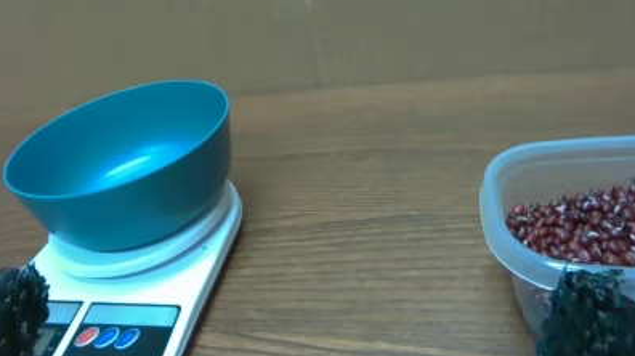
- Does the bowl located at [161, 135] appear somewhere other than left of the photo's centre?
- No
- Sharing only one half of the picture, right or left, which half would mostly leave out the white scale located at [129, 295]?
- Right
